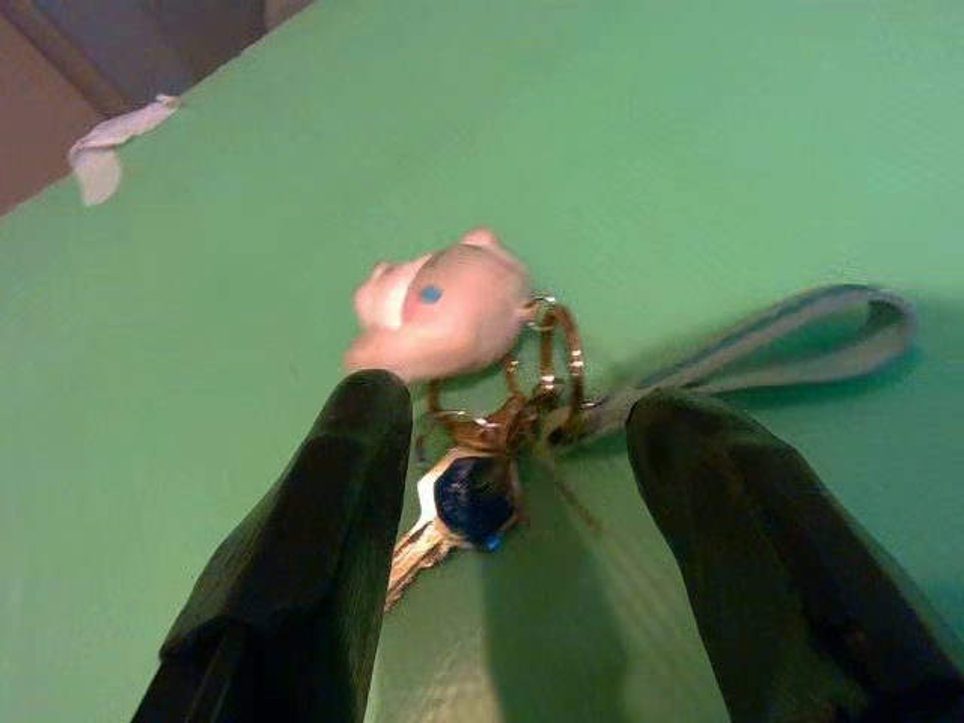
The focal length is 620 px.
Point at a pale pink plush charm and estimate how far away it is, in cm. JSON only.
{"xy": [446, 312], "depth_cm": 11.5}
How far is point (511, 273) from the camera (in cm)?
12.2
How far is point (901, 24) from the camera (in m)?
0.151
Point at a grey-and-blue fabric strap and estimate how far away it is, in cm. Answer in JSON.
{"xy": [720, 368], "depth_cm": 11.5}
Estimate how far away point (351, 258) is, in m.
0.174
